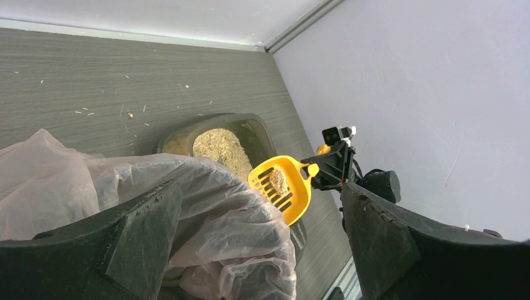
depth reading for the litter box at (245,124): 57 centimeters
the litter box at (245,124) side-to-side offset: left 4 centimeters
